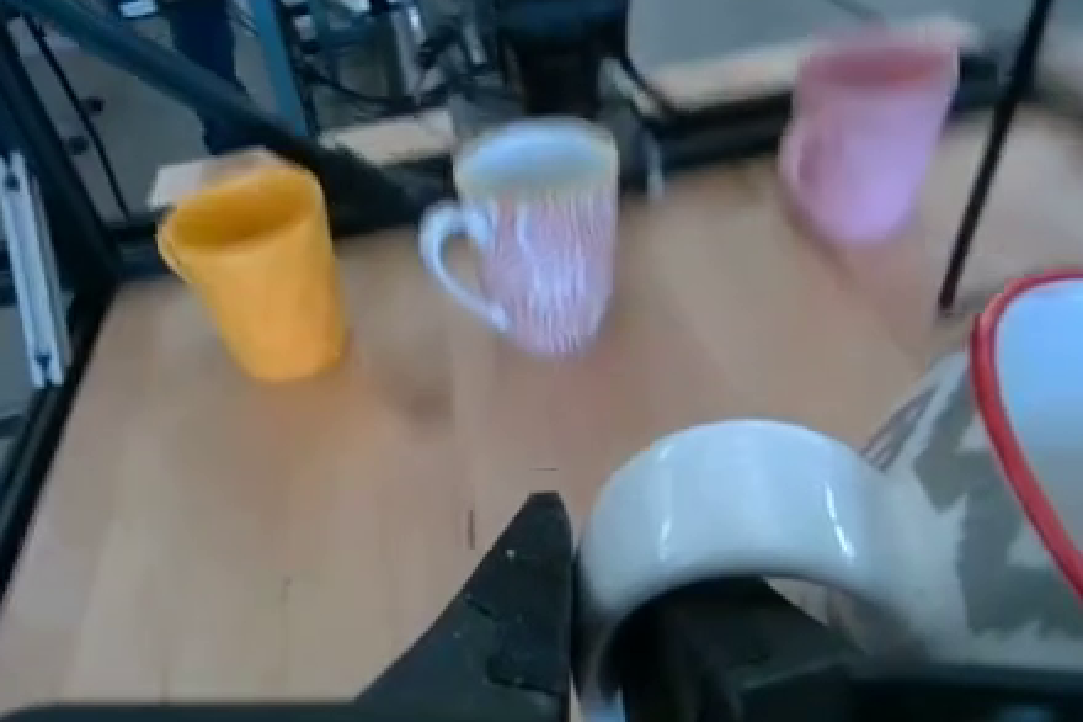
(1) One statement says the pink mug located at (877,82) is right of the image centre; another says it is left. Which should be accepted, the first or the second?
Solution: The first.
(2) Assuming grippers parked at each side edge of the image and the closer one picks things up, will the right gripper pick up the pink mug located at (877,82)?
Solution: Yes.
